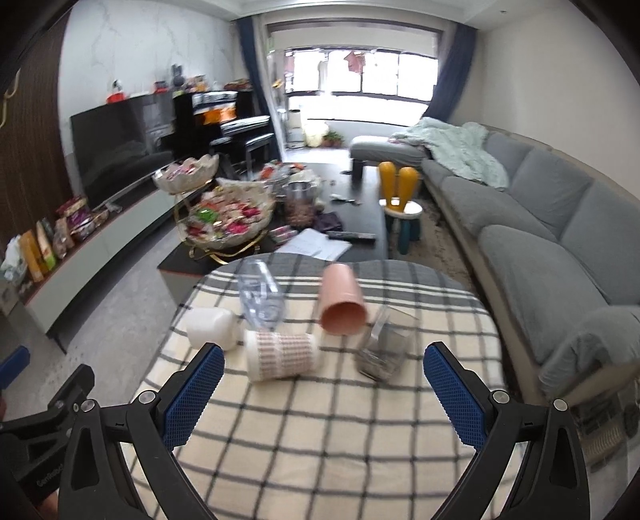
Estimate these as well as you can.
The dark coffee table located at (360, 224): less than 1900 millimeters from camera? True or false?
true
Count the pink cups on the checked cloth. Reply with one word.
One
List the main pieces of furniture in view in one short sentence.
There is a grey sofa, a dark coffee table, a long low TV cabinet, a small stool with a yellow back, a piano and a table covered with a checked cloth.
Is it the small yellow-backed stool located at (400, 207) or the plain white cup located at (210, 328) that's farther from the camera?
the small yellow-backed stool
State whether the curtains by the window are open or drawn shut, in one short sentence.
The curtains are open, pulled to either side of the window.
how far is it the dark coffee table located at (360, 224) to the small yellow-backed stool located at (400, 207)
A rough figure will do.
568 millimeters
